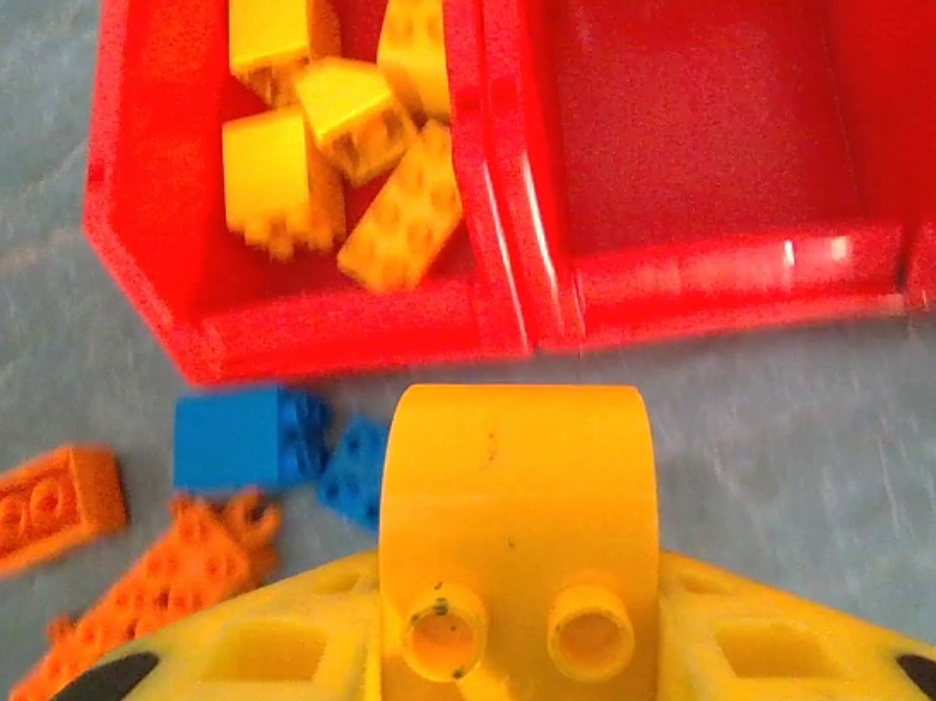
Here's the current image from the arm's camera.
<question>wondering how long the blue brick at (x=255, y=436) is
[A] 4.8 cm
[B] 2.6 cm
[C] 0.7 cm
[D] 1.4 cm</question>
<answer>A</answer>
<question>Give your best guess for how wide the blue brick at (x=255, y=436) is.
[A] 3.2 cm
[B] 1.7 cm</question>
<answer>A</answer>
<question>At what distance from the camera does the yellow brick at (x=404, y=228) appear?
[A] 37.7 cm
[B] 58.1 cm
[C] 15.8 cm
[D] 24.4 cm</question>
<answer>D</answer>
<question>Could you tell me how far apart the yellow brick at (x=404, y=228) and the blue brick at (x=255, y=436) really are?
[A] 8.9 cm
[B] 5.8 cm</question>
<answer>A</answer>
